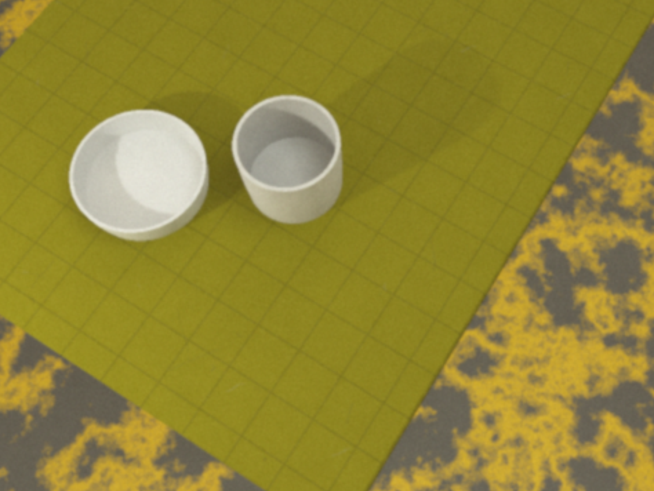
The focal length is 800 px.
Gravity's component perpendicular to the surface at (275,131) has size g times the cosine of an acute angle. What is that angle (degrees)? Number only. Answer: 88
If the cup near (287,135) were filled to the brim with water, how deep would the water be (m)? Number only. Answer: 0.066
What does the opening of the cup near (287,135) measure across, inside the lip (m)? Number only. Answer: 0.084
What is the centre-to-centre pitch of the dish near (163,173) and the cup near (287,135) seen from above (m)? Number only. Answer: 0.137
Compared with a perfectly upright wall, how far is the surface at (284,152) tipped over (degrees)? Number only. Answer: 90
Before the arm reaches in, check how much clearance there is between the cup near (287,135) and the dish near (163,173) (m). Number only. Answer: 0.032
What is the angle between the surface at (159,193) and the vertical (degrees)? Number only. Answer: 90
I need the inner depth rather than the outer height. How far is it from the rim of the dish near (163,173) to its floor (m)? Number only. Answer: 0.026
